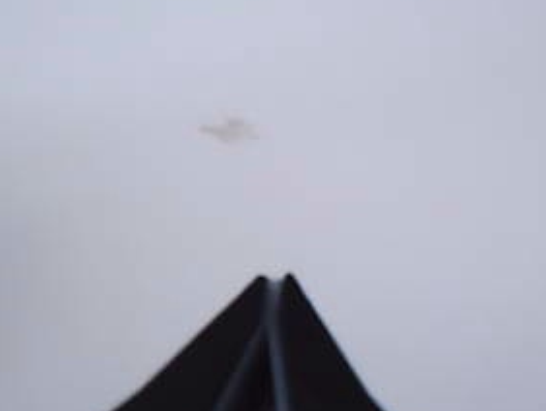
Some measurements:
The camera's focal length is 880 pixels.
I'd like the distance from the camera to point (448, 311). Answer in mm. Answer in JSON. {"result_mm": 312}
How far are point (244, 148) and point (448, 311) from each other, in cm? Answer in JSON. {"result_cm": 10.5}
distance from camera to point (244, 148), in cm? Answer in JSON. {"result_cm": 35.6}
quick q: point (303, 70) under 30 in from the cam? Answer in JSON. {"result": true}
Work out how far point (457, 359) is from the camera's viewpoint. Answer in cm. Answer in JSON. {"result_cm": 30.2}
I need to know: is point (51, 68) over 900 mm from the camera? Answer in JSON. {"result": false}
